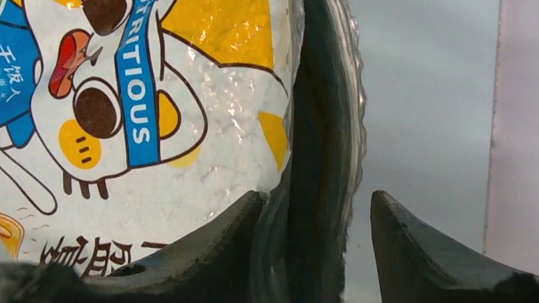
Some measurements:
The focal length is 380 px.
Input: Determine the left-right offset of the pet food bag at column 141, row 53 from the fingertips. Measure in mm.
Output: 66 mm to the left.
Input: How far in the gripper's pointing direction does the pet food bag at column 141, row 53 lie beyond the fingertips in mm?
Output: 41 mm.
